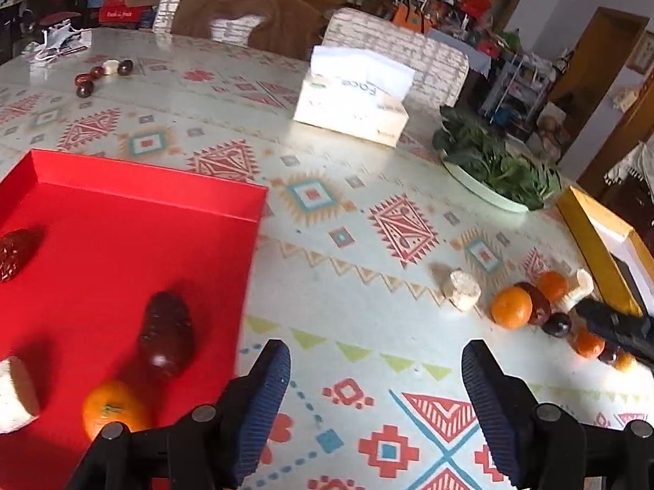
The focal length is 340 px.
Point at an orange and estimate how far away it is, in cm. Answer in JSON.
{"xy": [513, 307], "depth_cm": 25.7}
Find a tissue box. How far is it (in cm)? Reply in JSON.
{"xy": [349, 107], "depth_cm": 37.6}
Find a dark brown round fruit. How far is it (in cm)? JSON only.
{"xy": [558, 324], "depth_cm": 28.1}
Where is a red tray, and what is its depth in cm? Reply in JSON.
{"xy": [126, 232], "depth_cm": 19.3}
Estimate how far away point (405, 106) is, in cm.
58.7
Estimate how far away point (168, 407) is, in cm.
13.7
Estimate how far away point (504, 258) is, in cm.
35.4
